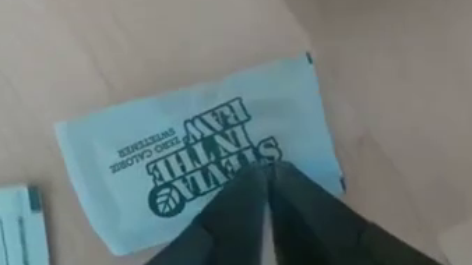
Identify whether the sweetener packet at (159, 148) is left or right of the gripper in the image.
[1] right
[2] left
2
